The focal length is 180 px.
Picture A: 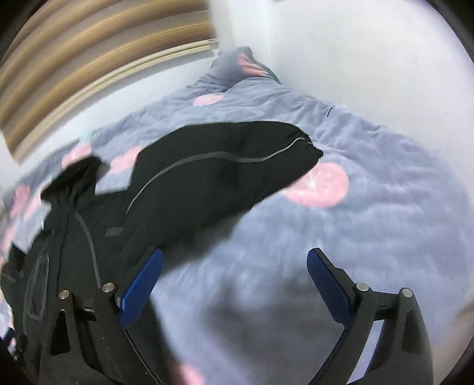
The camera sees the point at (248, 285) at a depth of 0.200 m.
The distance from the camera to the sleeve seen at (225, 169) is 0.233 m.
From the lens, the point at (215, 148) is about 0.251 m away.
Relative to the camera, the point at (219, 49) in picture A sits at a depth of 0.739 m.
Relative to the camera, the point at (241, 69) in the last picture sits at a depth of 0.636 m.
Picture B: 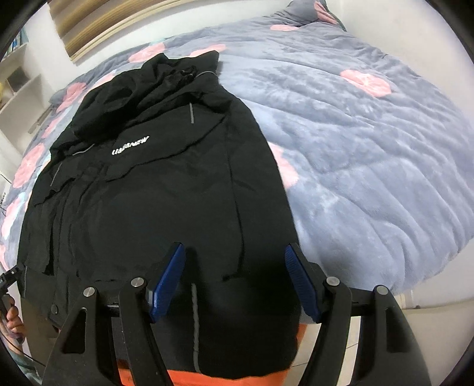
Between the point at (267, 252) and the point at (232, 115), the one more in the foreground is the point at (267, 252).
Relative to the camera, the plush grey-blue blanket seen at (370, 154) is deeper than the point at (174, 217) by 0.031 m.
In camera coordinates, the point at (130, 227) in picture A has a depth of 0.202 m.
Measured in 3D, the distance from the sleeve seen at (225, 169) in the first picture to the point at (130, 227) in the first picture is 0.146 m.
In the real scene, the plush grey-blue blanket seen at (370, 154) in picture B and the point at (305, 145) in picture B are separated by 0.091 m, point to point.
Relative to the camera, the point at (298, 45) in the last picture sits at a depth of 0.413 m.
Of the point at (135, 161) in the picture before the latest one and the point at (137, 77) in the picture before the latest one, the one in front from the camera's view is the point at (135, 161) in the picture before the latest one.
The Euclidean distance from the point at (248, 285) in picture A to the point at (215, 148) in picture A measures 0.189 m.
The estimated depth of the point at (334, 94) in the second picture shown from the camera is 0.257 m.
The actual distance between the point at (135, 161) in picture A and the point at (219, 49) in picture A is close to 0.877 m.
